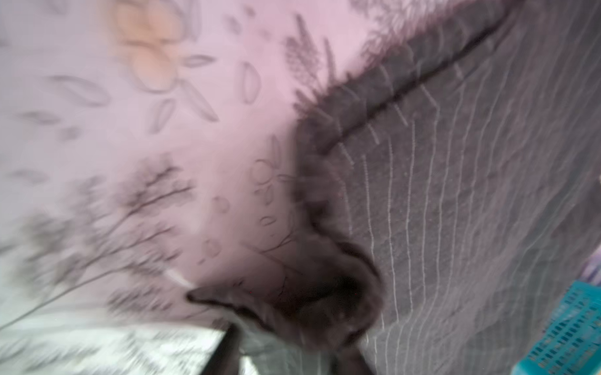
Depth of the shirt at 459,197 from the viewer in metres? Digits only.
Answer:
0.117
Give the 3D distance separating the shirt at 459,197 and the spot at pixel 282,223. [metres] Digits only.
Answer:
0.094
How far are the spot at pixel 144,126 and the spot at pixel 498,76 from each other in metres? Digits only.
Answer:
0.125
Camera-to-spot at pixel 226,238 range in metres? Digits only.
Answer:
0.074
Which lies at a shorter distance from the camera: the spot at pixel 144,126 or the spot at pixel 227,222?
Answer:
spot at pixel 144,126
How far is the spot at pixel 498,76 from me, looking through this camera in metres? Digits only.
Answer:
0.093
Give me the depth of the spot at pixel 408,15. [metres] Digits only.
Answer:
0.076
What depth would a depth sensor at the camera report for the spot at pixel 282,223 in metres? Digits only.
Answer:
0.083
